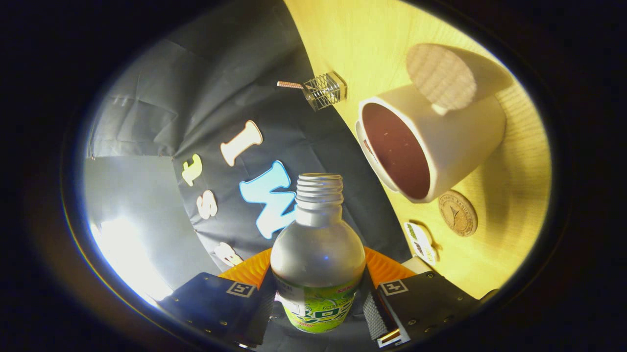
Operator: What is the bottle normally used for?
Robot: It is normally used to hold a drink or other liquid.
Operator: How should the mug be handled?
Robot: Grip it firmly and avoid dropping it.
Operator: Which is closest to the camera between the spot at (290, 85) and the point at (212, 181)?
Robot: the spot at (290, 85)
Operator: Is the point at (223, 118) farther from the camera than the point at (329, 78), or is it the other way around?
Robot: the point at (223, 118)
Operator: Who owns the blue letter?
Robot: I can't tell from the photo who owns the blue letter.
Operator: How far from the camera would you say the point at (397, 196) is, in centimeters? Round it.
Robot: approximately 37 cm
